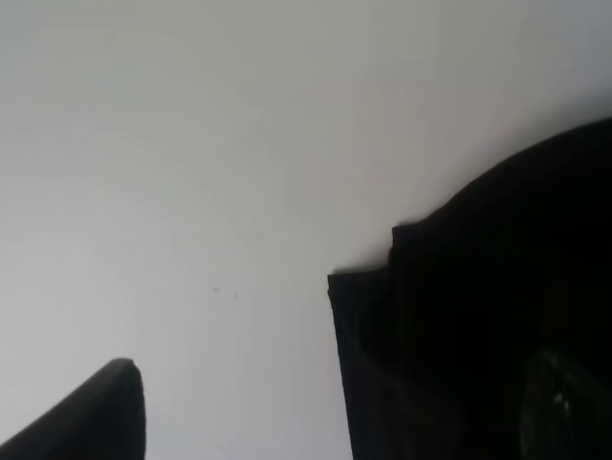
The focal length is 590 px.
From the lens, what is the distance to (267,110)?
0.809 ft

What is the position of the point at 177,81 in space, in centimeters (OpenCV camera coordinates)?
(-5.3, -6.2, 24.8)

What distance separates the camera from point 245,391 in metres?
0.269

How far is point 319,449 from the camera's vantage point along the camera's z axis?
270 millimetres

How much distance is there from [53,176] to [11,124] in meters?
0.028

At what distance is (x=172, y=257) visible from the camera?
261 mm

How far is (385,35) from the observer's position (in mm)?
237

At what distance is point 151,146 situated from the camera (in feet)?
0.830

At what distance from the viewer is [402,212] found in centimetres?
24.9

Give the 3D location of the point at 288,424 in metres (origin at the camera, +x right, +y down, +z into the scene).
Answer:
(-0.008, 0.089, 0.270)

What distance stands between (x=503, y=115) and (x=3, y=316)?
235mm

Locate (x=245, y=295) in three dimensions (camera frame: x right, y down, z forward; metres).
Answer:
(-0.027, 0.029, 0.261)

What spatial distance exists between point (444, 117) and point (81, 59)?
0.498 ft

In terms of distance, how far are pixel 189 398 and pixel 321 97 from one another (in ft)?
0.481

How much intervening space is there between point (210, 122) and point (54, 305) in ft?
0.359

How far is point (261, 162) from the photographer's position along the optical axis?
0.821ft

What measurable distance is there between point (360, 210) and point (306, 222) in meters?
0.024

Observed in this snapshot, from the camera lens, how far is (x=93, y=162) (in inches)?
10.08
